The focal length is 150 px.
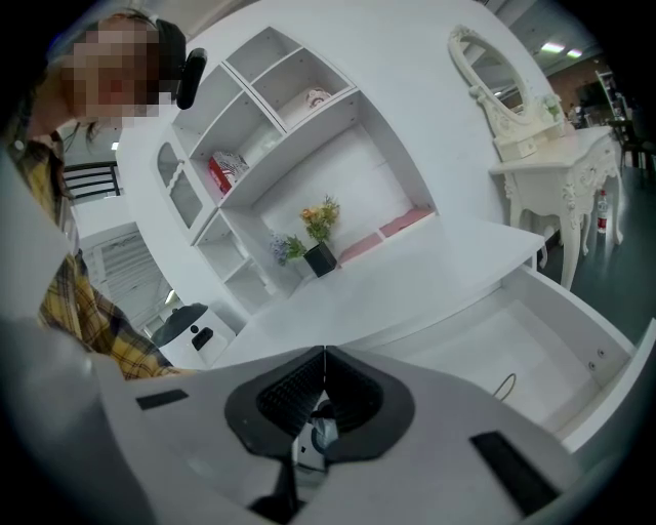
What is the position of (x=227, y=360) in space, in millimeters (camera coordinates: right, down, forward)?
(-375, 349, 467)

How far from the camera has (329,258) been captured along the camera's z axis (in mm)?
644

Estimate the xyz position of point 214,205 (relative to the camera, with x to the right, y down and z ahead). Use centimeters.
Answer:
(-46.4, -25.4, 53.1)

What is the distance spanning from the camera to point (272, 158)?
0.485 meters

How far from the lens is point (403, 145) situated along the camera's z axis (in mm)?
380

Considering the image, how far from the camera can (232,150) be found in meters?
0.624

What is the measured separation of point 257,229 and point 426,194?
73.2 centimetres

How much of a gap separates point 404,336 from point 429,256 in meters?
0.190

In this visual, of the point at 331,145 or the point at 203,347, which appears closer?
the point at 331,145

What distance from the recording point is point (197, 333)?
0.721m

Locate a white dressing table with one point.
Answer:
(554, 164)

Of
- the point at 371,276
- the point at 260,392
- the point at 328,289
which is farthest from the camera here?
the point at 328,289

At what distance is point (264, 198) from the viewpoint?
0.737m

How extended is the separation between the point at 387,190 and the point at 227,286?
0.902 meters

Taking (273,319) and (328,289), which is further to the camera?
(273,319)

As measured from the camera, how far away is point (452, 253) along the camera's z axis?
0.850ft

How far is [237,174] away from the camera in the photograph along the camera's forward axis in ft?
1.902

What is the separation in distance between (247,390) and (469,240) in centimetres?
39.8
